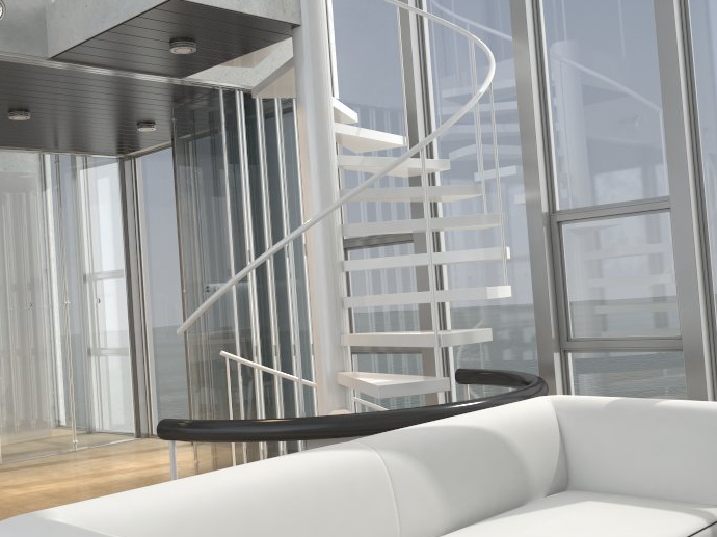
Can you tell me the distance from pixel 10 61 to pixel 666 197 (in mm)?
3773

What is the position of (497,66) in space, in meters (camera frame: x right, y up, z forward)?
(0.88, 1.28, 5.86)

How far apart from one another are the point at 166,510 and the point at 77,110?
485 centimetres

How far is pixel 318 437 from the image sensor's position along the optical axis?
3.92 metres

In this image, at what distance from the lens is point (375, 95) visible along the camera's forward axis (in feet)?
21.6

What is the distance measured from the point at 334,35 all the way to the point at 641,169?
107 inches

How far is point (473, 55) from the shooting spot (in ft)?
17.7

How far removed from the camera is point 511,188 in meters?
5.81

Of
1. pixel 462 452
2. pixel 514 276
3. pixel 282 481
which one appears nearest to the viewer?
pixel 282 481

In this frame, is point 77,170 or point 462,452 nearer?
point 462,452

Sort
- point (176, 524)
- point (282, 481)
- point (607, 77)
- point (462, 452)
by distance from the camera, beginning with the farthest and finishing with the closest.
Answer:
point (607, 77) > point (462, 452) > point (282, 481) > point (176, 524)

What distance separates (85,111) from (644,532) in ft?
16.9

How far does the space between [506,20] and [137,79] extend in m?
2.38

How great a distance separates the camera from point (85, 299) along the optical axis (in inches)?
329

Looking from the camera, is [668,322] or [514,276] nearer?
[668,322]

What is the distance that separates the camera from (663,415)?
3.52m

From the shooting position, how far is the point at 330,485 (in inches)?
112

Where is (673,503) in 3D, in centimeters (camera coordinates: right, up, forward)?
(113, -84, 332)

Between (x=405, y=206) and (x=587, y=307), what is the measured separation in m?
1.56

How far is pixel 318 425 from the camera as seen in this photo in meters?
3.91

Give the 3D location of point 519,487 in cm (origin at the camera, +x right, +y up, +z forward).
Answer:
(60, -82, 348)

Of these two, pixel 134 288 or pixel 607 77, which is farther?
pixel 134 288

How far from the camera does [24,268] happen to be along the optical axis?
797 cm
